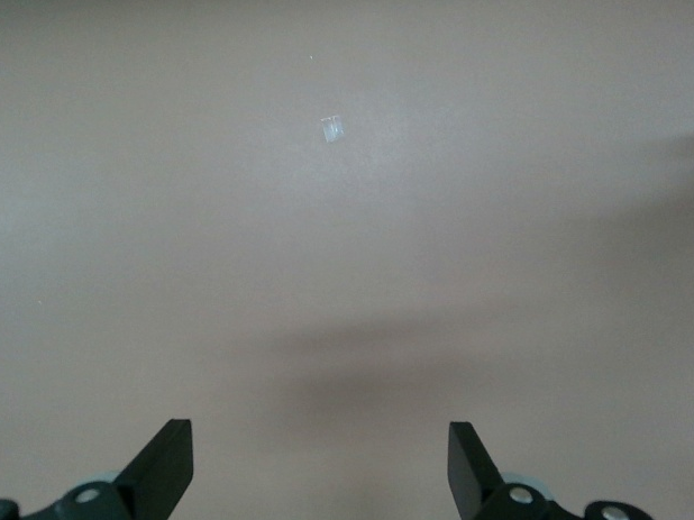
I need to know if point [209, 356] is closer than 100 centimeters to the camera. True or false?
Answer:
true
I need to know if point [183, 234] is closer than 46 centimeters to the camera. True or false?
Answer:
false
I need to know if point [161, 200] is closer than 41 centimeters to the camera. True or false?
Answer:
false
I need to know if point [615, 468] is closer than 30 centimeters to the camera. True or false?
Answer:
false
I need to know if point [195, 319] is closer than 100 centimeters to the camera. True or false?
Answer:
true
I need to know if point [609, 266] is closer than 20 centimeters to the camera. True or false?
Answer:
false
